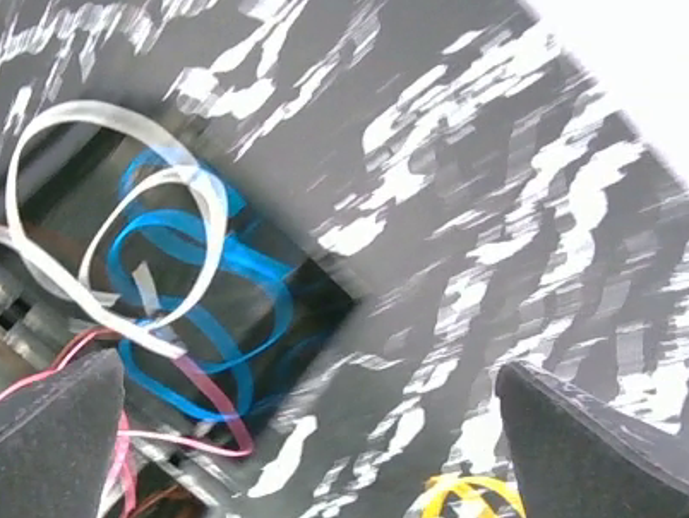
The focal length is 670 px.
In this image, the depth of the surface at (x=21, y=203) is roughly 30.5 cm.
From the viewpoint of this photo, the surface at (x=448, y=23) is 50.4 cm away.
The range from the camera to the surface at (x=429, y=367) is 43.7 cm.
